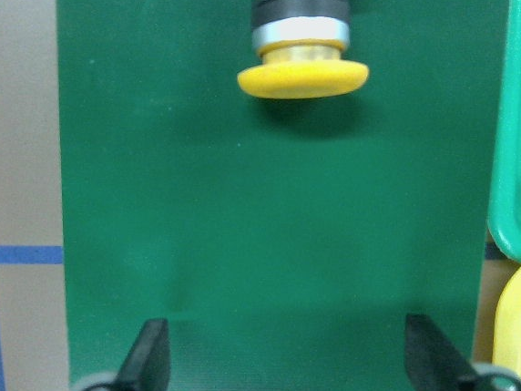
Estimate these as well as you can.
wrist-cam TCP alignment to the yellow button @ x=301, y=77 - 0.1 inches to the right and 3.6 inches up
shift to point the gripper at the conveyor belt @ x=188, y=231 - 1.4 inches to the left and 1.6 inches up
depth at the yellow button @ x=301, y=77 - 4.6 inches
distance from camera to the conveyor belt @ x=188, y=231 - 5.8 inches
